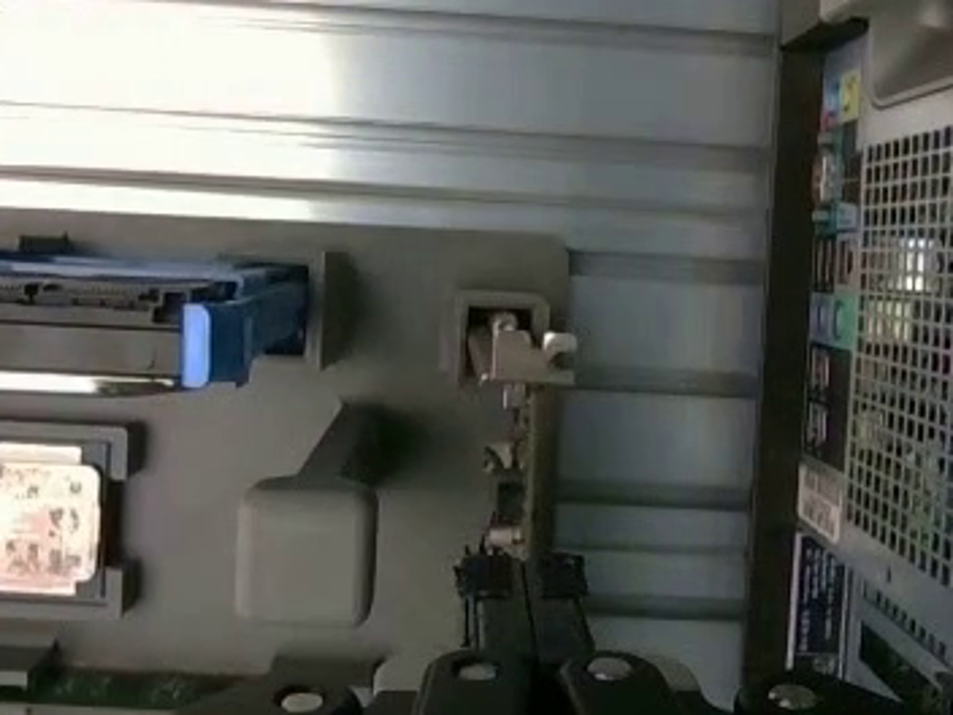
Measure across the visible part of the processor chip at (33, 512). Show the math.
Physical size ≈ 4.8 cm
Opposite edges: (33, 448), (33, 594)
Apparent size = 594 - 448 = 146 px
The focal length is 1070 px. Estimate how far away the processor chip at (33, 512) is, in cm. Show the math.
Depth = focal length · physical size / apparent size = 1070 · 4.8 / 146 = 35.2 cm
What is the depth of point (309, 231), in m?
0.364
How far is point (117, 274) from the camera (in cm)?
23.5
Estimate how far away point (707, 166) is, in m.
0.371
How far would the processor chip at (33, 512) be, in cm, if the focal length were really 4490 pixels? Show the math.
Depth = focal length · physical size / apparent size = 4490 · 4.8 / 146 = 147.6 cm
